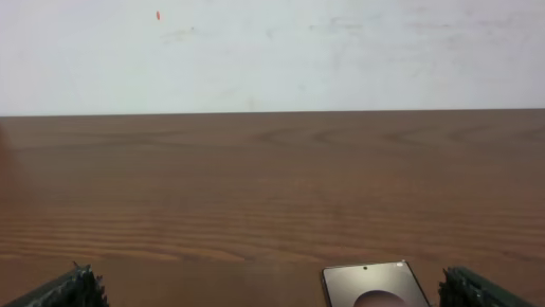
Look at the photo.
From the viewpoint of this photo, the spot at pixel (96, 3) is 54.2 cm away.
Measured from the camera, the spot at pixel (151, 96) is 61.1 cm away.
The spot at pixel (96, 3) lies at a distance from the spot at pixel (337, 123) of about 42.8 cm.
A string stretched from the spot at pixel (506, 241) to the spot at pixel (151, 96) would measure 55.4 cm.
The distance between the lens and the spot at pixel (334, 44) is 55.8 cm.
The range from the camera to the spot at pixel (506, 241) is 33.1 cm.
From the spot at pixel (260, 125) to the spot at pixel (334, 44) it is 17.5 cm.
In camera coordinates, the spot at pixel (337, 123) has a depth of 57.1 cm.
